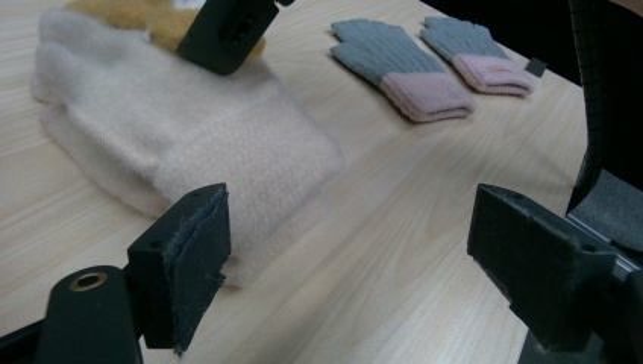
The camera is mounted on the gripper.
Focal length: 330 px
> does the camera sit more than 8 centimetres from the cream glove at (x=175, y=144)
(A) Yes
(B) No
(A) Yes
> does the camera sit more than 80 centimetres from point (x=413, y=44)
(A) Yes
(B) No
(B) No
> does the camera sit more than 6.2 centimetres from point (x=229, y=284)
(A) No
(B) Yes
(B) Yes
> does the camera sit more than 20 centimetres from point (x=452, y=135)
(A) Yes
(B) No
(A) Yes
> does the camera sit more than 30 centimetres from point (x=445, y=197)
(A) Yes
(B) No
(B) No
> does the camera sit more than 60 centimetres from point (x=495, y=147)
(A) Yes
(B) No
(B) No
